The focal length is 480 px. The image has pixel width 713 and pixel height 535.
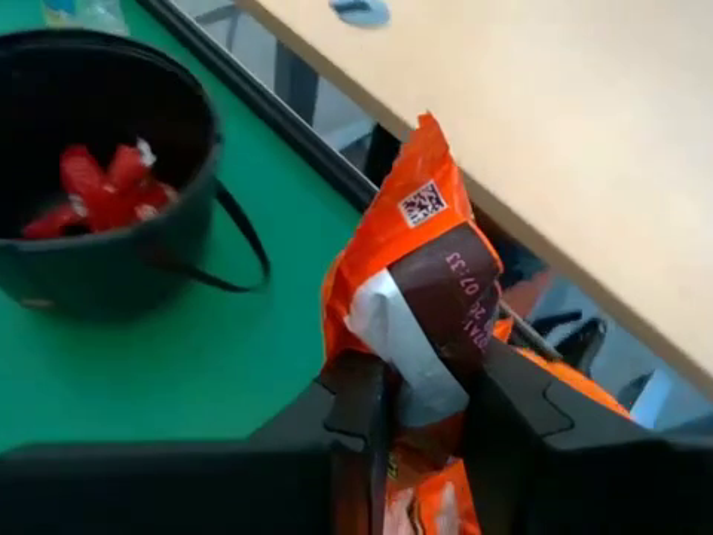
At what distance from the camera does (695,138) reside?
0.589 meters

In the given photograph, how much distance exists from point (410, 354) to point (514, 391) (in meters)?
0.018

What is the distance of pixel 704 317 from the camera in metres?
0.441

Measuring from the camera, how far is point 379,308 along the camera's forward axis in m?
0.080

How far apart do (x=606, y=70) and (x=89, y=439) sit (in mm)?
700

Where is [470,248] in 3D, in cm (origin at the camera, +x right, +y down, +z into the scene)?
(1.9, -0.3, 7.9)

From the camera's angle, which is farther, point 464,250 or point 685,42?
point 685,42

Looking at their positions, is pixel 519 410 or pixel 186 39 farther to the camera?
pixel 186 39

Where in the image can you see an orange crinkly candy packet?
[404, 303]

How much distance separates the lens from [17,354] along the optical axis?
1.098 ft

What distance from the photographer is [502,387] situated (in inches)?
2.88

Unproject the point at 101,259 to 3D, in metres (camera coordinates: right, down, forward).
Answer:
(-0.135, -0.004, 0.258)

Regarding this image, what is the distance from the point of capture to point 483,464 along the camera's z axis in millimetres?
80

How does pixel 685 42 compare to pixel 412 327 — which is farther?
pixel 685 42

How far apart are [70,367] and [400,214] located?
33.3 cm

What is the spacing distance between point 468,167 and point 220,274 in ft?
0.864

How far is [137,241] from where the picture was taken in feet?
0.841

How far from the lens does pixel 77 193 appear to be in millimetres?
344
